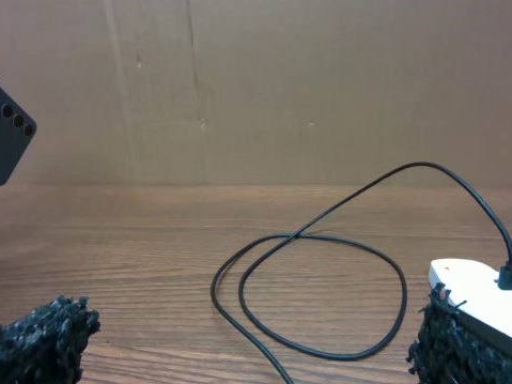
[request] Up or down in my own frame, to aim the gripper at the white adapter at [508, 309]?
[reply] down
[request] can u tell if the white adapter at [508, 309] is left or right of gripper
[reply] right
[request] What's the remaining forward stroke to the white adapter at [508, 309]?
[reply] 137 millimetres
